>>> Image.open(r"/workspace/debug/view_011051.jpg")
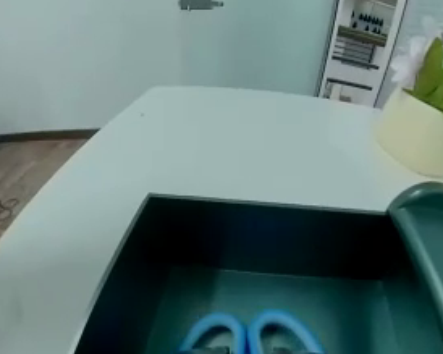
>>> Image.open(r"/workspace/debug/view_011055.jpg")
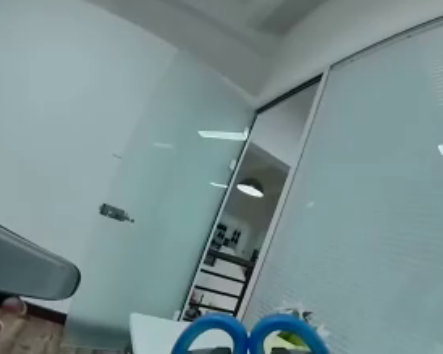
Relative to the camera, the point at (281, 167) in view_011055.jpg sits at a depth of 2.825 m.
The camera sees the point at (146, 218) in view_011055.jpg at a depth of 1.828 m.
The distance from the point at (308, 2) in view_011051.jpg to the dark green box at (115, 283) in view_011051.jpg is 1.792 m.
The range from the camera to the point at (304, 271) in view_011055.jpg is 0.957 m.
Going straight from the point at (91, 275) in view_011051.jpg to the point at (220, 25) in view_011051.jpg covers 1.611 m.
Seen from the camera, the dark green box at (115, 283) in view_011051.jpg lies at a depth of 0.096 m.
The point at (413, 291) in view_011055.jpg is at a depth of 0.529 m.
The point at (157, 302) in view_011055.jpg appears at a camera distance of 1.837 m.
